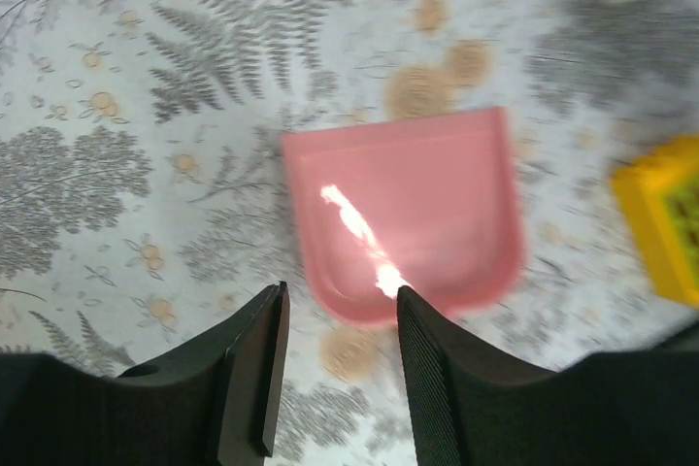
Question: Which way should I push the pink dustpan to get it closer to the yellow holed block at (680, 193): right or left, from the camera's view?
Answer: right

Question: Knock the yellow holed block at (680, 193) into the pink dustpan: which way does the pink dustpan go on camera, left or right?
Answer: left

